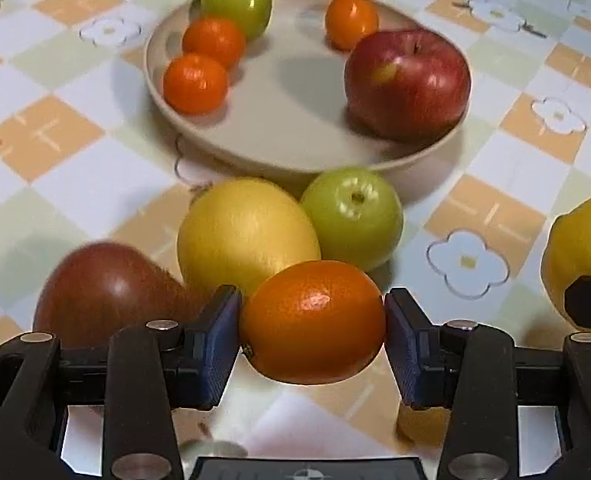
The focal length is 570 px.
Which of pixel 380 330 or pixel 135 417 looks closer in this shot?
pixel 135 417

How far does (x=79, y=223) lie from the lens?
26.6cm

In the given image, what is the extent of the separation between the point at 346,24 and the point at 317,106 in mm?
71

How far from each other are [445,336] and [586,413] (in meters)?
0.042

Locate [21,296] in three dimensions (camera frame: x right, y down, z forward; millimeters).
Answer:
(-122, 28, 236)

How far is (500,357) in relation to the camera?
9.5cm

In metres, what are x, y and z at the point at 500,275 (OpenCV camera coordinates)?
(0.103, 0.020, 0.276)

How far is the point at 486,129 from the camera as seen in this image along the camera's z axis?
349 mm

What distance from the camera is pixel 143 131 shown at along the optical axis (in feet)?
1.018

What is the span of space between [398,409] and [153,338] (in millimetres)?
148

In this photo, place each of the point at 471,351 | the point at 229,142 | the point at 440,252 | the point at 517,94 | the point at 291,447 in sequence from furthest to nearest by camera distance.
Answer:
the point at 517,94 → the point at 229,142 → the point at 440,252 → the point at 291,447 → the point at 471,351

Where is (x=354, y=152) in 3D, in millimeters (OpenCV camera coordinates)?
(33, -48, 315)

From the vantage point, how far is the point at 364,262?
0.247 m

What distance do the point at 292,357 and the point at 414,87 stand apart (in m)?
0.186

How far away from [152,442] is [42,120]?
0.283 m

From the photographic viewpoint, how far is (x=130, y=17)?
384 mm

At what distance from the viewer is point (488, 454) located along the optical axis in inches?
2.64

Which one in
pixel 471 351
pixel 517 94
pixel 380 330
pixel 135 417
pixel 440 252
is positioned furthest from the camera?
pixel 517 94

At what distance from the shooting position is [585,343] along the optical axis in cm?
9.5

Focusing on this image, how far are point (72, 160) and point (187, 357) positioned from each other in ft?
0.711

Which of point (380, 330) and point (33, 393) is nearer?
point (33, 393)

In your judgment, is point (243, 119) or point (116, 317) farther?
point (243, 119)

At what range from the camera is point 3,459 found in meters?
0.062
